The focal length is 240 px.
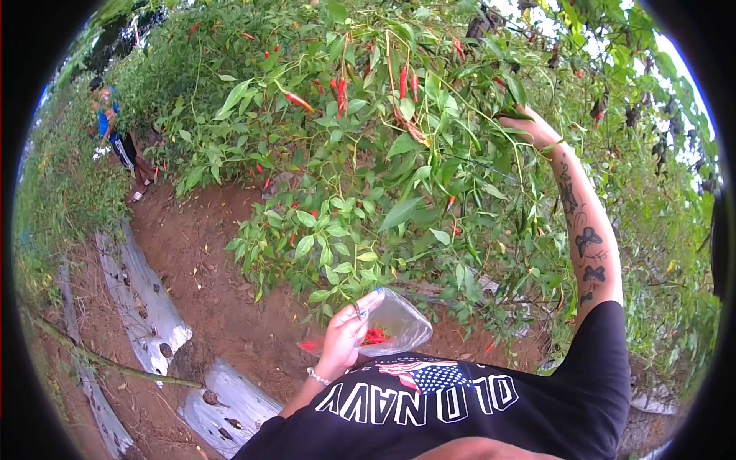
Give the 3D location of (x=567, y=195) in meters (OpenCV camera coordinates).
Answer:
(0.276, -0.065, 0.241)

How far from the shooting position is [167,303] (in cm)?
113.2

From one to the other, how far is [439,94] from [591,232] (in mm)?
265

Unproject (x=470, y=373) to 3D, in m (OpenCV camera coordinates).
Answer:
(0.122, 0.163, 0.240)

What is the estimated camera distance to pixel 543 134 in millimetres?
232

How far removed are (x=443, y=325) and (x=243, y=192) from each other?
184.4 cm

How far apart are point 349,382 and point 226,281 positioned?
1552 mm

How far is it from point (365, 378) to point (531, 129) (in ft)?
1.307

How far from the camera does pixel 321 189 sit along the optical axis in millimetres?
495

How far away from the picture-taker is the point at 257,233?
49.6 cm

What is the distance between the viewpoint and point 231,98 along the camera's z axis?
203 mm

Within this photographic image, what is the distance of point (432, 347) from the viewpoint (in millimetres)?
1352

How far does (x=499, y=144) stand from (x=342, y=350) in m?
0.417

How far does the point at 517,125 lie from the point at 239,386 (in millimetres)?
1475

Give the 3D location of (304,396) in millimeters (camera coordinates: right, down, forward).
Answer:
(-105, 241, 297)

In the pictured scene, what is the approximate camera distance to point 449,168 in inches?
11.30

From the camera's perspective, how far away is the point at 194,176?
400 millimetres

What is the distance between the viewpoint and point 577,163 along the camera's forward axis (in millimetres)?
216
